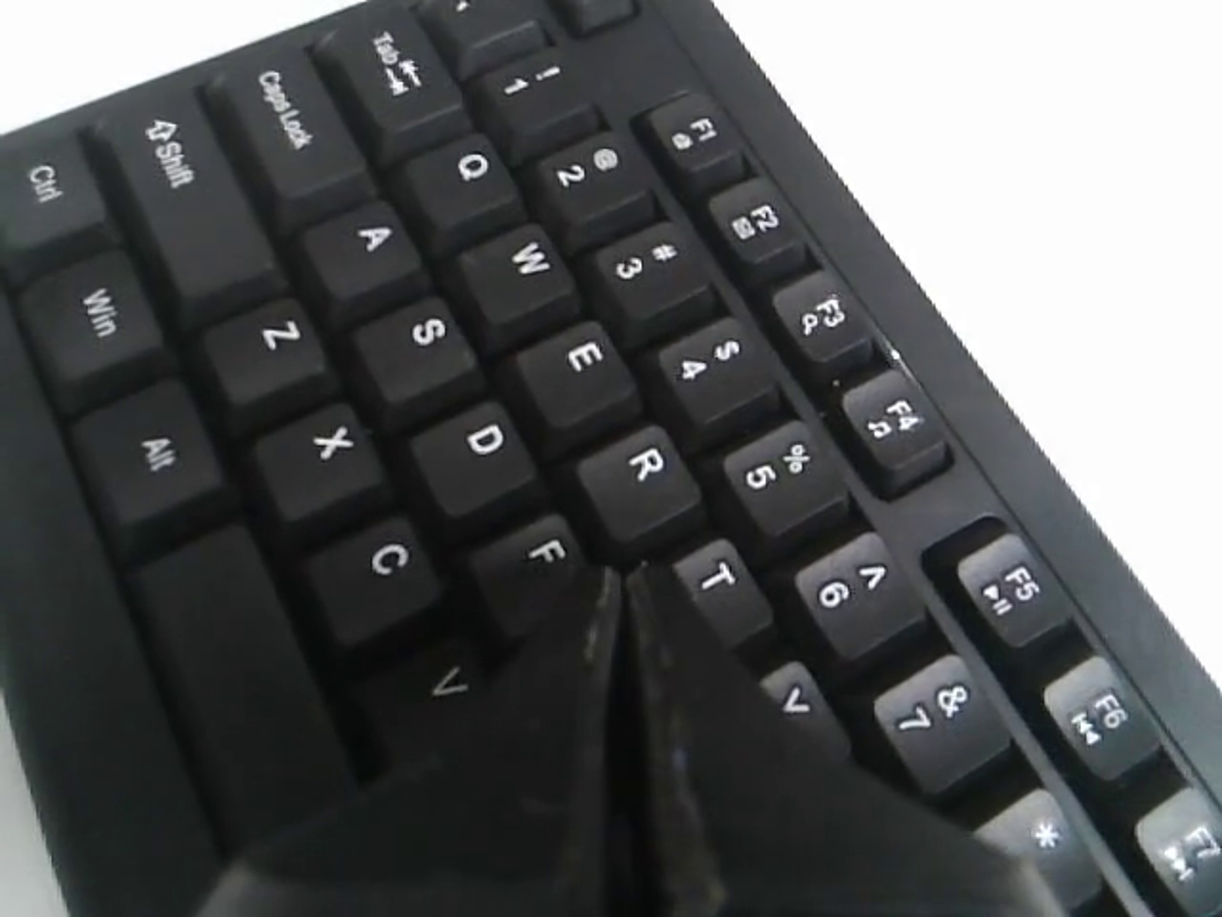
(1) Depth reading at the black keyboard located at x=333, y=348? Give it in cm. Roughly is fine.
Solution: 14 cm
